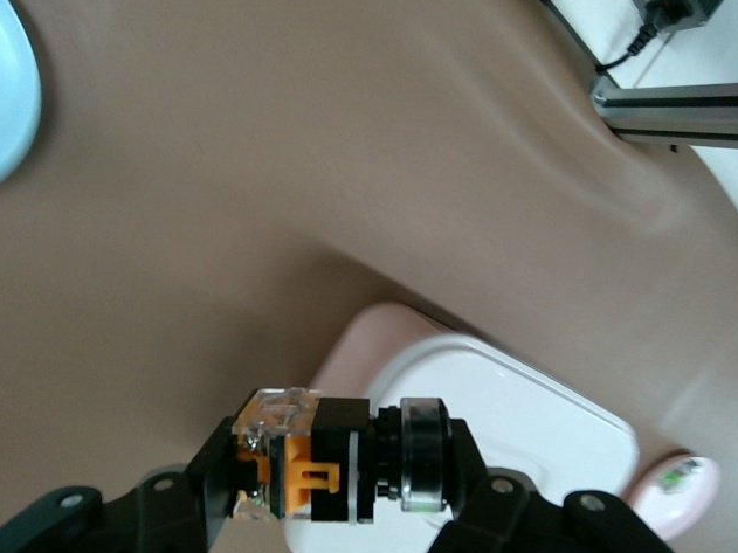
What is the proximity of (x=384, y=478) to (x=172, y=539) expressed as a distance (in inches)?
2.62

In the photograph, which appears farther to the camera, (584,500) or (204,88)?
(204,88)

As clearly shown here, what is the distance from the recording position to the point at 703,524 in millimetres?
871

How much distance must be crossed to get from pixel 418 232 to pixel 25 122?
33.7 cm

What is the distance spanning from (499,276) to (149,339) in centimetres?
37.3

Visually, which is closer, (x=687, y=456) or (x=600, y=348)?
(x=600, y=348)

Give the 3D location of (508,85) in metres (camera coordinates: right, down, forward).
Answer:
(0.138, -0.190, 0.449)

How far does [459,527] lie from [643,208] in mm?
586

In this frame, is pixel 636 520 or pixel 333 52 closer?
pixel 636 520

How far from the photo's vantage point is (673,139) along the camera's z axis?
42.8 centimetres

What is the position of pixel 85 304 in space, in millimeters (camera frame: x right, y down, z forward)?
(-244, 24, 390)

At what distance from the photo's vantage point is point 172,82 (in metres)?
0.359

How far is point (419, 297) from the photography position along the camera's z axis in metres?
0.495

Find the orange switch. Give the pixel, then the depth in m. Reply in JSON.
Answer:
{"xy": [328, 469], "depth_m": 0.130}

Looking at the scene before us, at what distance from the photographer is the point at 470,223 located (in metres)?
0.486

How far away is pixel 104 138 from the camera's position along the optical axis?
356mm

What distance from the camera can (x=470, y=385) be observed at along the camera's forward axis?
35.1cm

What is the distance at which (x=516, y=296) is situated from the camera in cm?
53.7
